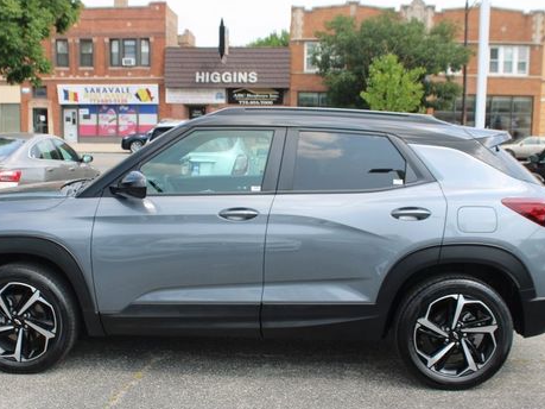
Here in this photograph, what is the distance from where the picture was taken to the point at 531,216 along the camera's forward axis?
4.04m

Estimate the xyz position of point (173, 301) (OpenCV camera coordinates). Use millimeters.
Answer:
(-619, 608, 4057)

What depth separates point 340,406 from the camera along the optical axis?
3.83 m

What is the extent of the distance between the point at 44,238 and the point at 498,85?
40657mm

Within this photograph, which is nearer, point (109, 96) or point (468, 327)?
point (468, 327)

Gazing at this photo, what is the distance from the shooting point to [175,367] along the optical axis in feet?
14.4

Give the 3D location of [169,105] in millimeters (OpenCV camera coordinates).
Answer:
(-6569, -6290, 41413)

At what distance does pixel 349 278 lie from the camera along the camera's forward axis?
4.01 metres

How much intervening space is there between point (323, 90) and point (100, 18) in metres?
14.9

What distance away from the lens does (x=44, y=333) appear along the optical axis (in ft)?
13.6

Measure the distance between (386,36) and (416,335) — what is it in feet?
109

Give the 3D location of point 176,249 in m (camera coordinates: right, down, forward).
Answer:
(-0.60, 0.28, 4.02)

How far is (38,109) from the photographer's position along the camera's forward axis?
4296 centimetres

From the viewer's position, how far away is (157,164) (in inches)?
166

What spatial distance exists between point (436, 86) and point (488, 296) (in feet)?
111

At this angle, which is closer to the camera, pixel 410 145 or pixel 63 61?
pixel 410 145

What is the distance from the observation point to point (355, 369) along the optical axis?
4443 mm

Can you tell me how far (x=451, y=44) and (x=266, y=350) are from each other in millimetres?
33741

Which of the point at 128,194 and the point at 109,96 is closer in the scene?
the point at 128,194

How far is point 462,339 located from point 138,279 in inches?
80.9

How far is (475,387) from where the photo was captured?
411 centimetres
